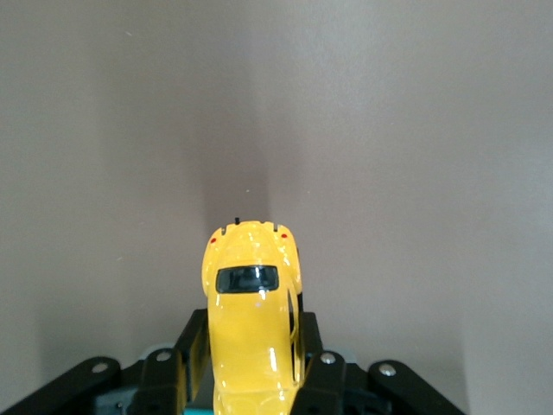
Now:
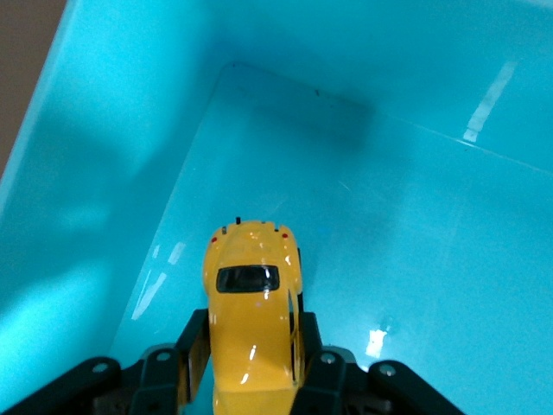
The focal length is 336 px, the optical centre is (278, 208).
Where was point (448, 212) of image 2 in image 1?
out of view
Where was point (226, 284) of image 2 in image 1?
moved
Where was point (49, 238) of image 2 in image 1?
out of view
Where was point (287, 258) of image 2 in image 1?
moved
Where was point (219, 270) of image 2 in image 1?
moved
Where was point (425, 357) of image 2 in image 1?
out of view
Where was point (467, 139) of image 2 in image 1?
out of view
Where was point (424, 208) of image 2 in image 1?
out of view
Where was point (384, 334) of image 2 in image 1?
out of view
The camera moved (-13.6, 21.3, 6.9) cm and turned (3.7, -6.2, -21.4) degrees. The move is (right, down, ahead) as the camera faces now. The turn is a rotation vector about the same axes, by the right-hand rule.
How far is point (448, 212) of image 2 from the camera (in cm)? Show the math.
In image 1: out of view, so can't triangulate
Depth by eye ≈ 18.6 cm
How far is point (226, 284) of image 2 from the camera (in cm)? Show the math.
In image 1: it moved, so can't triangulate
Depth by eye ≈ 14.3 cm
